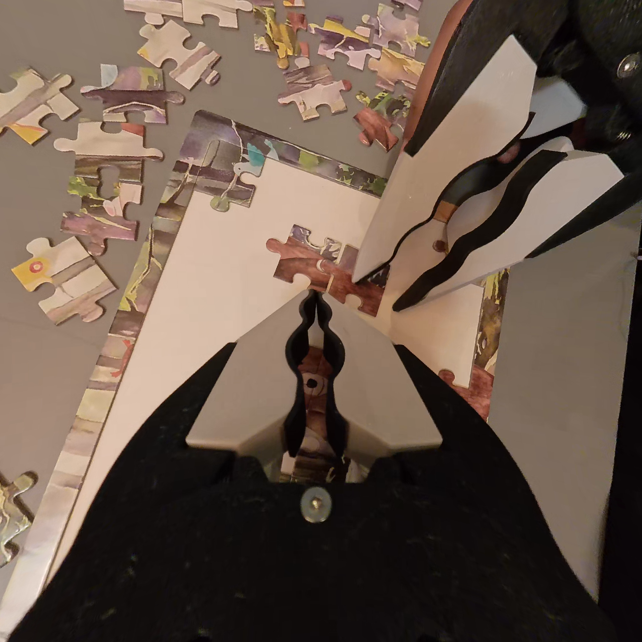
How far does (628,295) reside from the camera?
198 millimetres

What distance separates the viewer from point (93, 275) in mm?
136

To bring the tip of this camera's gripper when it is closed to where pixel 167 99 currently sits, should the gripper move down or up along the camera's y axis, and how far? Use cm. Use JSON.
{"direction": "up", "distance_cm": 11.1}

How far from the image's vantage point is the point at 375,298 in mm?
162

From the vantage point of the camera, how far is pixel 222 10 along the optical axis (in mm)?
166

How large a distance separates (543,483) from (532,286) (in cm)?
12.5

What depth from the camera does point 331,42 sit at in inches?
7.00

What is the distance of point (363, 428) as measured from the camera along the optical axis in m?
0.068

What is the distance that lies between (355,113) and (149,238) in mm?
149

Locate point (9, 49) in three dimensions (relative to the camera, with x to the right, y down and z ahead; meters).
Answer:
(-0.163, -0.142, 0.141)

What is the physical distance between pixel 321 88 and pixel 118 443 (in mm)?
233

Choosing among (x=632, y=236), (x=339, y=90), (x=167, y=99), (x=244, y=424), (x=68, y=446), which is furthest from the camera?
(x=632, y=236)

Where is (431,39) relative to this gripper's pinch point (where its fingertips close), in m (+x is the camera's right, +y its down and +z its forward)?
(0.079, -0.188, 0.042)

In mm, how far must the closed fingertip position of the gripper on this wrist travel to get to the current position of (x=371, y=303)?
32

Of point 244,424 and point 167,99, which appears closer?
point 244,424

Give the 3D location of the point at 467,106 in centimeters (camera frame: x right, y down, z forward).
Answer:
(5.1, -7.4, 9.3)

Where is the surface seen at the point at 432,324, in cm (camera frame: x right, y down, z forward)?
(6.9, 0.2, 16.7)

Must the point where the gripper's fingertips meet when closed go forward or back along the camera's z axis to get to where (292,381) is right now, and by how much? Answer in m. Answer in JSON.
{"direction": "back", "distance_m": 0.072}

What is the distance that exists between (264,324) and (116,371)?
86mm

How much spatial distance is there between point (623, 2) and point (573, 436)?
0.208 m

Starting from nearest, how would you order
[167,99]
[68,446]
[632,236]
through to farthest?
[68,446]
[167,99]
[632,236]

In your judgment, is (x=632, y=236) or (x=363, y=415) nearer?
(x=363, y=415)

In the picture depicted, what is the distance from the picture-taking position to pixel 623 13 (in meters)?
0.075

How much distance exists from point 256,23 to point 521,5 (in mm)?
166

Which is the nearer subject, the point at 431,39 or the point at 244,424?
the point at 244,424

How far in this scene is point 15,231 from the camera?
13.2 cm

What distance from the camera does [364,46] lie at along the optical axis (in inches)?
7.17
